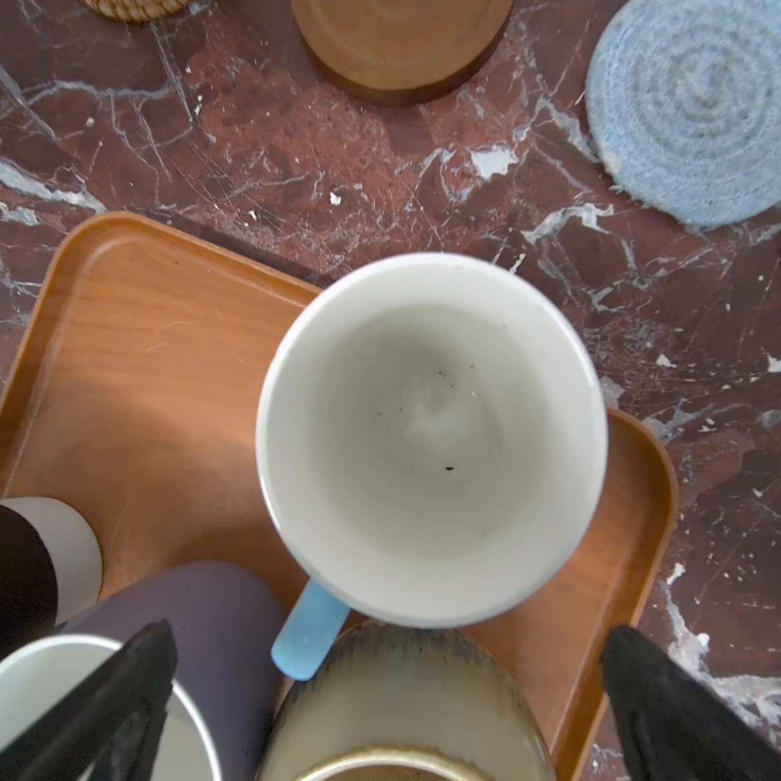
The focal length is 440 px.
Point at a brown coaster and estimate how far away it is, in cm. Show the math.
Position in the image: (396, 50)
Endpoints: (310, 52), (491, 52)
Size in pixels = 491 - 310 = 181 px
True size ≈ 8.5 cm
Distance = focal length · true size / size in pixels = 440 · 8.5 / 181 = 20.7 cm
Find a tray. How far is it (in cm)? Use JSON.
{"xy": [122, 427], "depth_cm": 22.2}
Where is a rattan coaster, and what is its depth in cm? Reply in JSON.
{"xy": [712, 77], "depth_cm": 19.8}
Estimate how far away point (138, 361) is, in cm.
22.2
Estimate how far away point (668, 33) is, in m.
0.200
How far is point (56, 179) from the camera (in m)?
0.233
